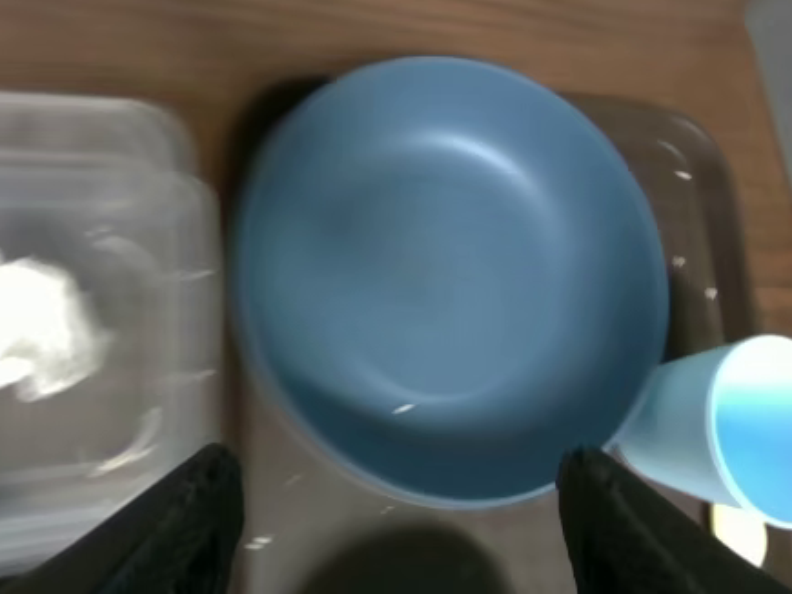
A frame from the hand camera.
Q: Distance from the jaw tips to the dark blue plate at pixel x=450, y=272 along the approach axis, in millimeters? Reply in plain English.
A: The gripper's remaining advance to be level with the dark blue plate at pixel x=450, y=272 is 204 mm.
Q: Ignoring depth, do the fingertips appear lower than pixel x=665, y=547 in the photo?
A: No.
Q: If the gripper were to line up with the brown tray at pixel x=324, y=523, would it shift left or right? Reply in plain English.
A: For alignment with the brown tray at pixel x=324, y=523, the direction of travel is left.
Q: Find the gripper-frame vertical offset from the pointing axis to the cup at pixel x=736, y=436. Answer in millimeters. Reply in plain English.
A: The gripper's vertical error to the cup at pixel x=736, y=436, expressed in its own frame, is 133 mm down.
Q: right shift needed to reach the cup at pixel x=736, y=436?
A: Yes.
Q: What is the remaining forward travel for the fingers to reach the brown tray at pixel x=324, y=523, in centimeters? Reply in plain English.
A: The along-axis distance from the fingertips to the brown tray at pixel x=324, y=523 works out to 11.7 cm.
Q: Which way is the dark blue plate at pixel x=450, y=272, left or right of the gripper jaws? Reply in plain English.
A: The side of the gripper that the dark blue plate at pixel x=450, y=272 is on is the right.
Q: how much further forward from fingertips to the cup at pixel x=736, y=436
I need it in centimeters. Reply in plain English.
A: Along the gripper's pointing direction, the cup at pixel x=736, y=436 lies ahead of the fingertips by 15.6 cm.
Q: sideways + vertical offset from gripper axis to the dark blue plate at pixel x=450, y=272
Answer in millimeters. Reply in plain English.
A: To center the dark blue plate at pixel x=450, y=272 on the tool axis, the gripper moves 27 mm right and 65 mm down.
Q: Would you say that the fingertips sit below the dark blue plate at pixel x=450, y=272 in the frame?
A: Yes.
